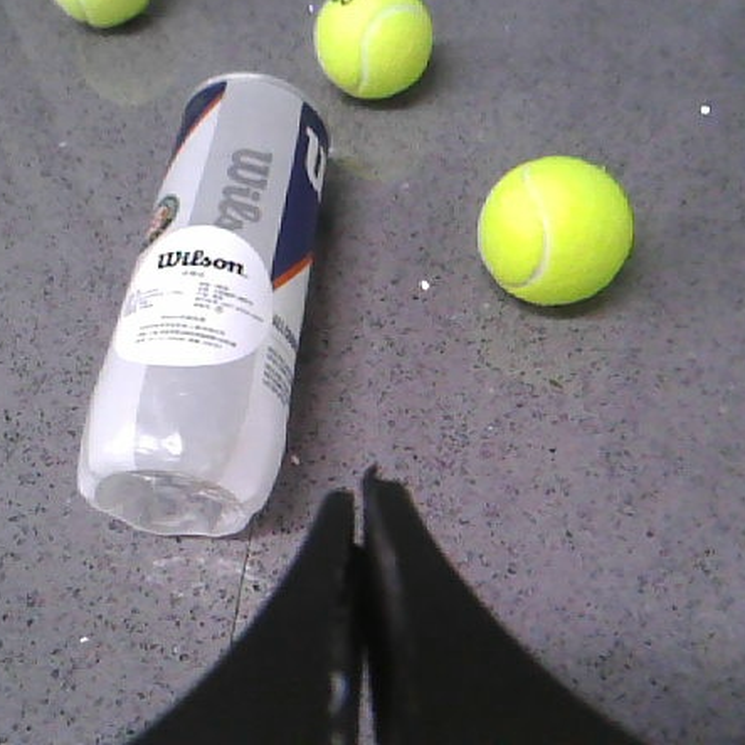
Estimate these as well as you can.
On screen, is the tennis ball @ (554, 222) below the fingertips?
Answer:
no
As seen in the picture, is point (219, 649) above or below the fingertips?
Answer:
below
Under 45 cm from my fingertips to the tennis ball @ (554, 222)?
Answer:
yes
